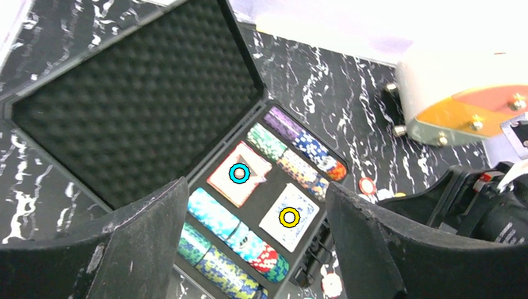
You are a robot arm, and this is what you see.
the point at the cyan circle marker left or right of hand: left
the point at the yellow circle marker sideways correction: 2 in right
